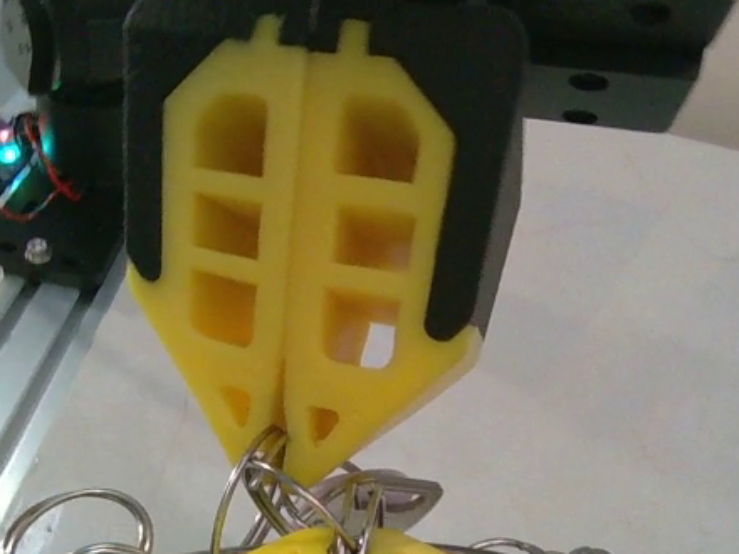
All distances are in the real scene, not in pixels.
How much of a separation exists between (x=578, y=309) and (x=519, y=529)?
171mm

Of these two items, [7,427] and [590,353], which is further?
[590,353]

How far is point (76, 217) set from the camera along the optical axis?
376 millimetres

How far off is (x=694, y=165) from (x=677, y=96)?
0.550m

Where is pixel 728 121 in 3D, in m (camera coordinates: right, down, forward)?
(0.366, -0.158, 0.697)

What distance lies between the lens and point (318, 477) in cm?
9.4

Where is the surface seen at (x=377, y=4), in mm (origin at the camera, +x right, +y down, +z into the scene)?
(1, -31, 79)

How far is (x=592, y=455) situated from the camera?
0.345 meters

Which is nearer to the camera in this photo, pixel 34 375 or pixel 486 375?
pixel 34 375

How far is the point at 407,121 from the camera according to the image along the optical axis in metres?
0.082

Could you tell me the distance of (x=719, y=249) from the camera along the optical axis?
1.695ft

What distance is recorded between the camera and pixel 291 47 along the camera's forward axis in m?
0.083

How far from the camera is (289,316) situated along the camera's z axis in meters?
0.090

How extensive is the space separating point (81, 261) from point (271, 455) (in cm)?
29.9

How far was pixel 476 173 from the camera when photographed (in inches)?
3.14

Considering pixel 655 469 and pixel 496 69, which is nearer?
pixel 496 69

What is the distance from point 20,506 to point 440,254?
25.5 centimetres

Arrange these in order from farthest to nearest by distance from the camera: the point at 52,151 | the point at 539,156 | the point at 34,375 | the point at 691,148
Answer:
the point at 691,148
the point at 539,156
the point at 52,151
the point at 34,375

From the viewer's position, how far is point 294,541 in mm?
82

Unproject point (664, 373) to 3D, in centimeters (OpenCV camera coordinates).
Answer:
(17.9, 5.9, 40.3)

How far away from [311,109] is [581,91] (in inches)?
2.31

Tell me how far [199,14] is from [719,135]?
73.9 cm

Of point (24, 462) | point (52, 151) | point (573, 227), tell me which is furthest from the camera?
point (573, 227)
